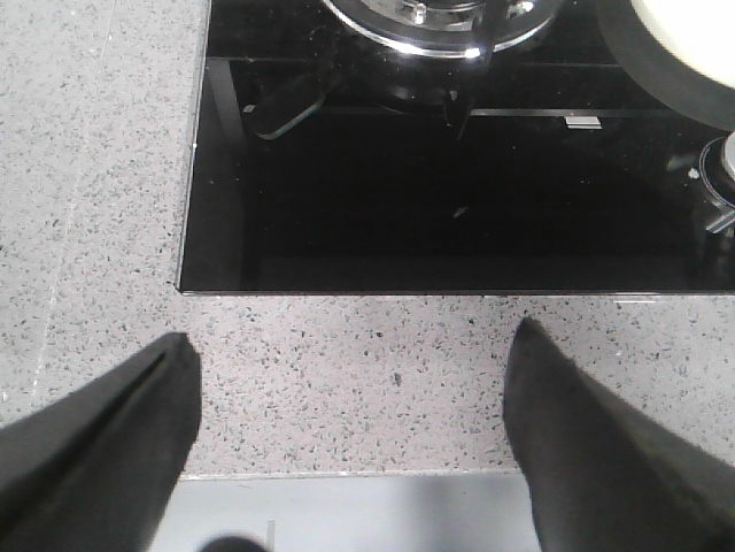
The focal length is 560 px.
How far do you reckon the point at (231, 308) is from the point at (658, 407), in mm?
Close to 216mm.

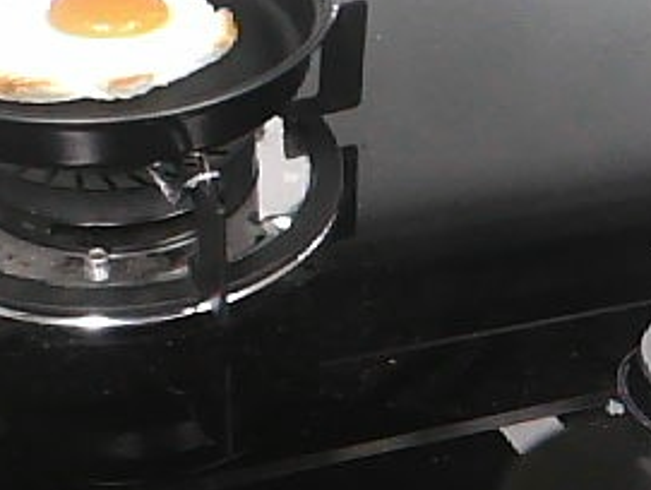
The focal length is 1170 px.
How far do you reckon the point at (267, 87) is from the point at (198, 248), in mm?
Close to 60mm.

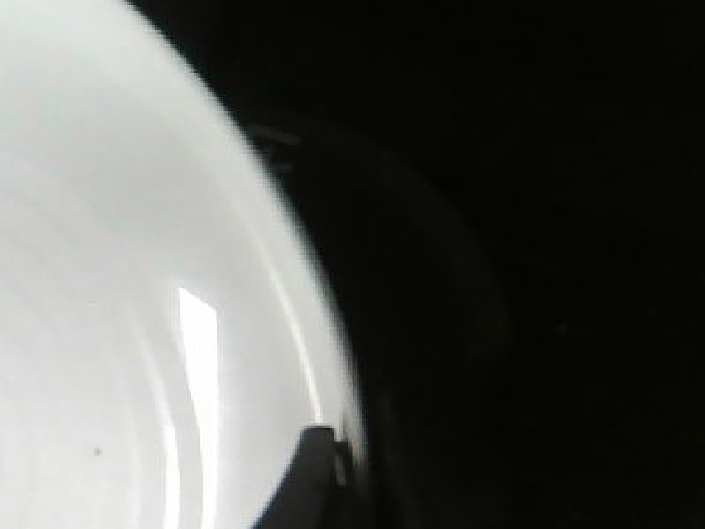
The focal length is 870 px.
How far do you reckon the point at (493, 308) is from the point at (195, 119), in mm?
Close to 75mm.

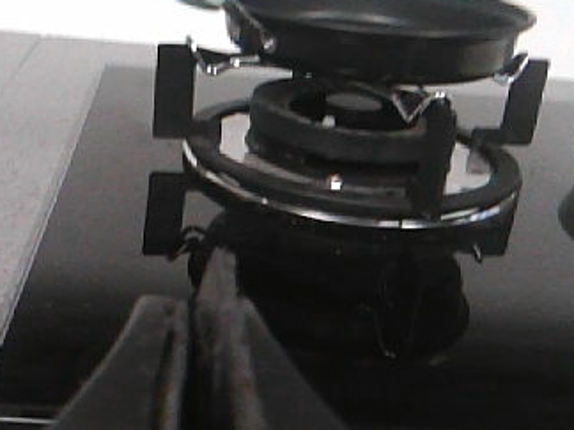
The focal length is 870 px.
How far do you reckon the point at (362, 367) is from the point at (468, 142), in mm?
Close to 251mm.

